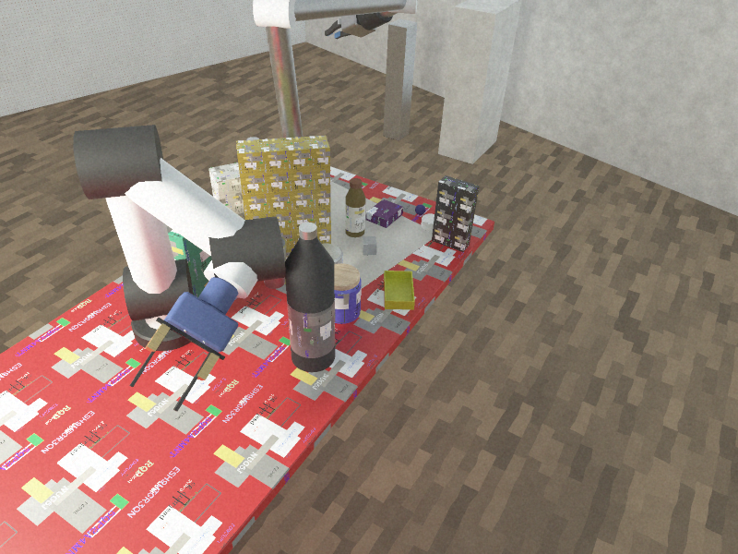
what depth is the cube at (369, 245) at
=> around 1.43 m
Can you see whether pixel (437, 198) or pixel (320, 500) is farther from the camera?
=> pixel (320, 500)
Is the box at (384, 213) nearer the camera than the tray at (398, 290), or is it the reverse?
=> the tray
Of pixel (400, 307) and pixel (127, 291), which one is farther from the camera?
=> pixel (400, 307)
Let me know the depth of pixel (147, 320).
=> around 1.18 m
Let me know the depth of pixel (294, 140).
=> around 1.26 m
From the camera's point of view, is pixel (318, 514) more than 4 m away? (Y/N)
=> N
